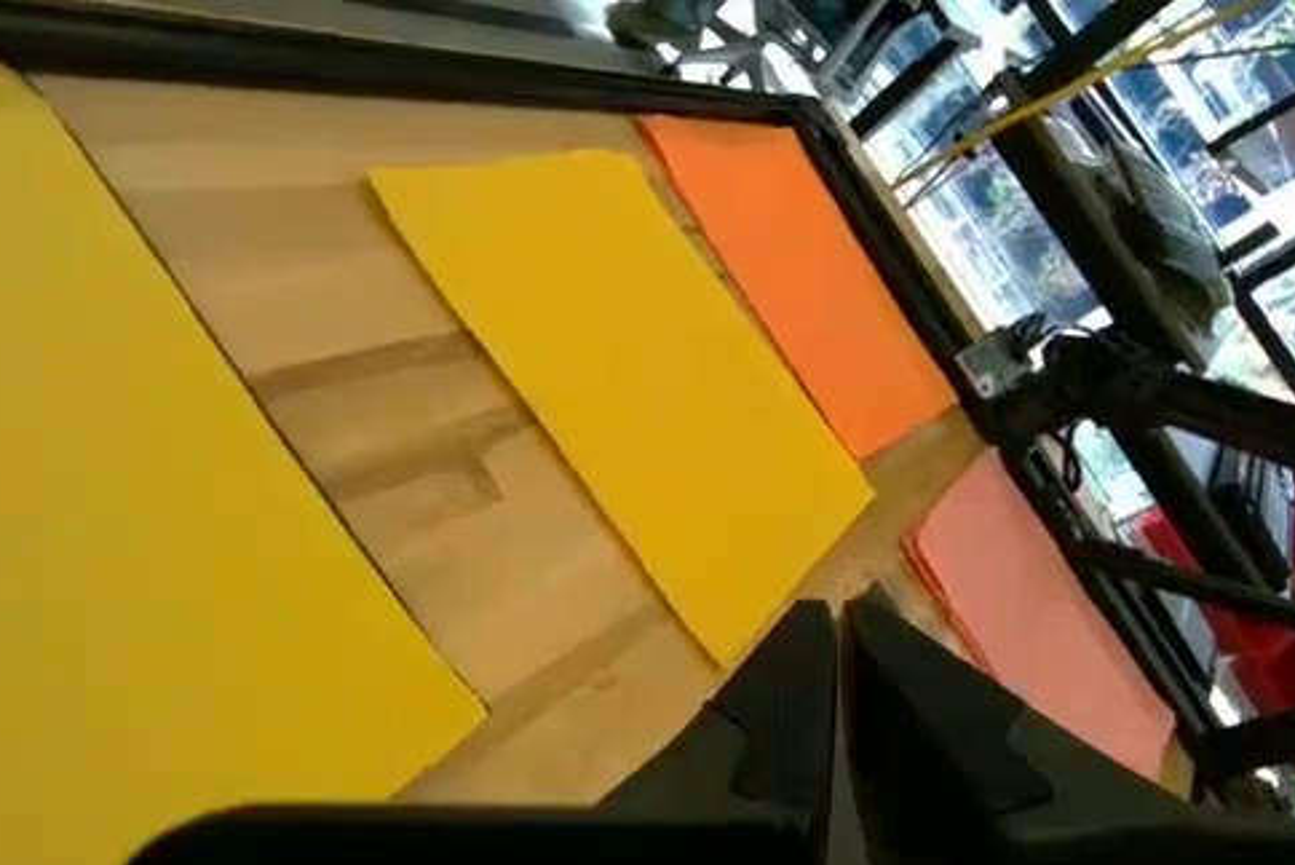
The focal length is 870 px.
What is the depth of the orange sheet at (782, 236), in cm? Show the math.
Real size ≈ 30.9 cm
Endpoints: (711, 122), (905, 433)
Size in pixels = √((905 − 711)² + (433 − 122)²) = 367 px
Depth = focal length × real size / size in pixels = 870 × 30.9 / 367 = 73.3 cm
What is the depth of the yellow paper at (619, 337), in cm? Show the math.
Real size ≈ 30.5 cm
Endpoints: (492, 166), (798, 579)
Size in pixels = √((798 − 492)² + (579 − 166)²) = 514 px
Depth = focal length × real size / size in pixels = 870 × 30.5 / 514 = 51.6 cm
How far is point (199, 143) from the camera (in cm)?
37.6
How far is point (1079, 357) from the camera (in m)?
0.758
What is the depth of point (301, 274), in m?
0.381
